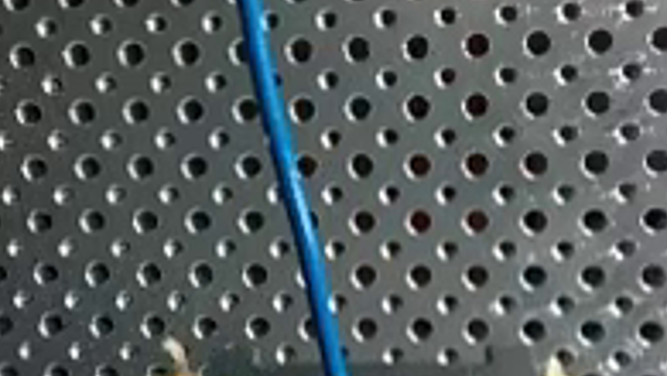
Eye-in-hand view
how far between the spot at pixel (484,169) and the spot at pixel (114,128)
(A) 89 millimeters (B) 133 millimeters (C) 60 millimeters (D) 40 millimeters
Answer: B
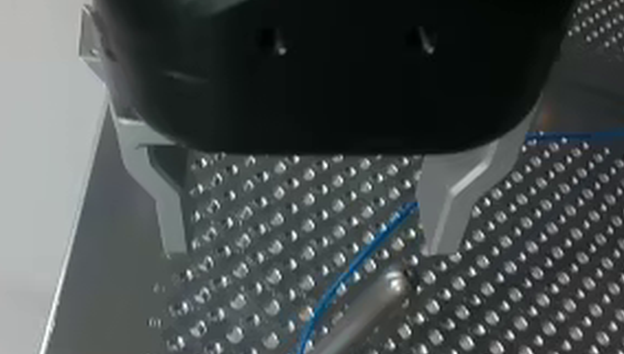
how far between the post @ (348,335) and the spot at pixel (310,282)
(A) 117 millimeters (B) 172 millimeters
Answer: B
